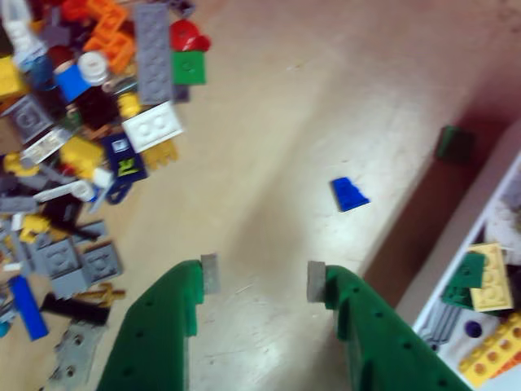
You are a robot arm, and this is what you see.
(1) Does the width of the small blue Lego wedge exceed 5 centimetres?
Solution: no
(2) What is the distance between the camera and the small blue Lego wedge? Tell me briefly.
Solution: About 22 centimetres from the camera.
